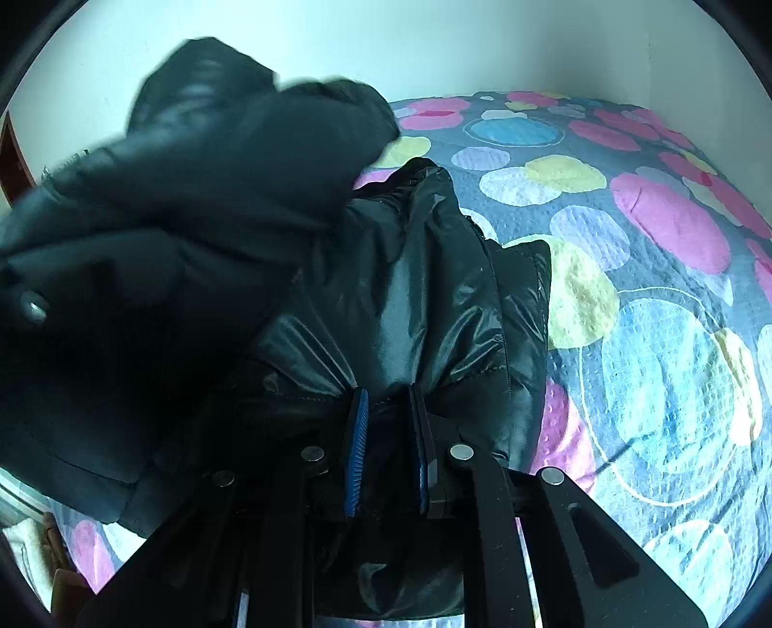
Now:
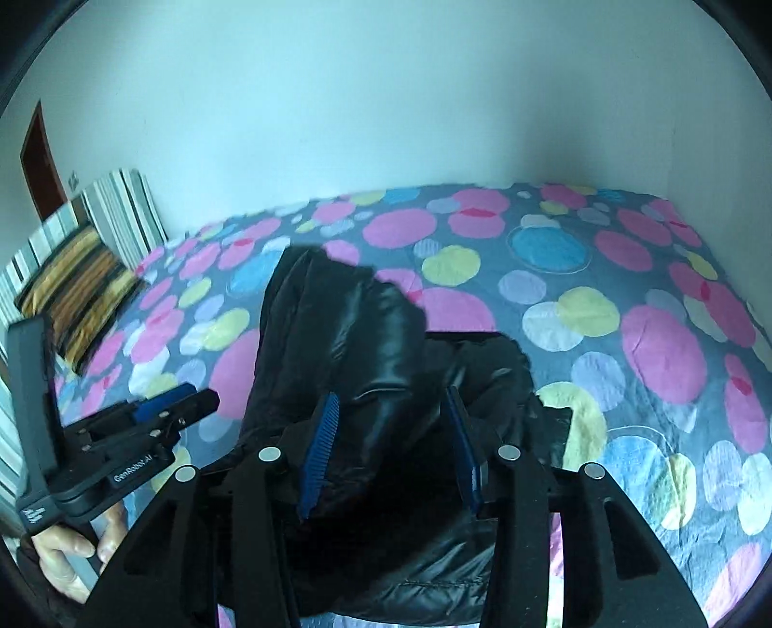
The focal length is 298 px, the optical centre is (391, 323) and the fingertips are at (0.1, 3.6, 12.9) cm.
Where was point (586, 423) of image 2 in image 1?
[583, 284]
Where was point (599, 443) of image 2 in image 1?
[609, 308]
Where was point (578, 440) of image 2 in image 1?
[575, 305]
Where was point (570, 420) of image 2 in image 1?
[550, 263]
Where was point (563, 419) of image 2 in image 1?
[535, 256]
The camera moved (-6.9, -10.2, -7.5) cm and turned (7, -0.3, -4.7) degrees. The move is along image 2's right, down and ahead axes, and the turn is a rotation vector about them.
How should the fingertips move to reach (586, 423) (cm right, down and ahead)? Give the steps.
Same point in image 1: (583, 284)
Lens distortion: too large to triangulate
Estimated depth ~ 25.2 cm
Right of the camera ~ 20.6 cm
Down from the camera ~ 10.5 cm
From the fingertips = (right, down, depth) - fingertips = (20.6, 10.5, 25.2) - (0.1, 3.6, 12.9) = (20.5, 6.9, 12.3) cm
Between the fingers? no
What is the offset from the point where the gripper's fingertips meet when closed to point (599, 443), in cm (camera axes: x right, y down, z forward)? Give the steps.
Same point in image 1: (609, 308)
Lens distortion: too large to triangulate
Estimated depth ~ 23.0 cm
Right of the camera ~ 21.2 cm
Down from the camera ~ 12.1 cm
From the fingertips = (right, down, depth) - fingertips = (21.2, 12.1, 23.0) - (0.1, 3.6, 12.9) = (21.1, 8.5, 10.1) cm
Between the fingers? no
